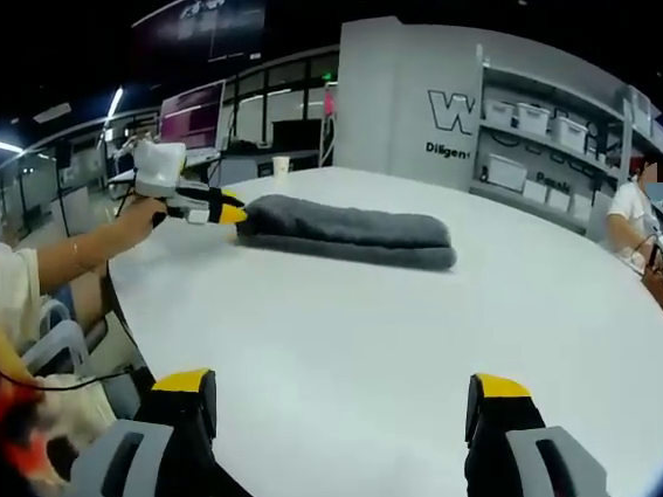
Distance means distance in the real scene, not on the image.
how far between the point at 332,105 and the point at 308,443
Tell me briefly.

Close to 3.06 metres.

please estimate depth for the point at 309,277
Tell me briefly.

Somewhere near 0.32 metres.

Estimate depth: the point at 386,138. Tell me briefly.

Somewhere near 2.61 metres.

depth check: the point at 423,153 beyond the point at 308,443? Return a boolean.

true

